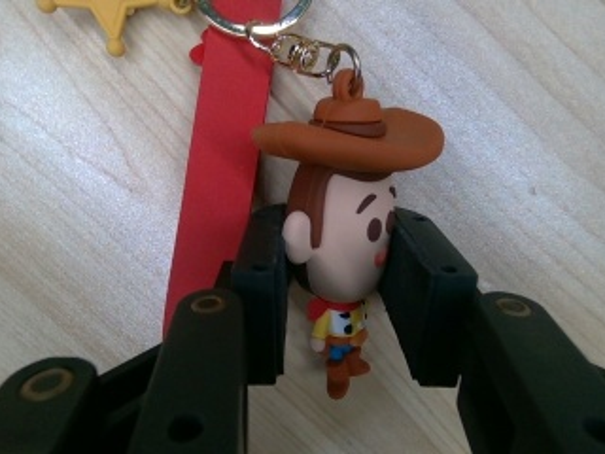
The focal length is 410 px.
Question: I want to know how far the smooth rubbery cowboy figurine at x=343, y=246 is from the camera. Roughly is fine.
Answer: Somewhere near 8 cm.

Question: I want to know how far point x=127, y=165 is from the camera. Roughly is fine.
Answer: Somewhere near 10 cm.

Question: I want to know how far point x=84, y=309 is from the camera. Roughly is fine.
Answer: Somewhere near 11 cm.

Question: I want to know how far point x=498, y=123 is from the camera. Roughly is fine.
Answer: Somewhere near 11 cm.

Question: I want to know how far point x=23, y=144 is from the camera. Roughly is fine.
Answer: Somewhere near 10 cm.

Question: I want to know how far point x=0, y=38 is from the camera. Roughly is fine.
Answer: Somewhere near 10 cm.

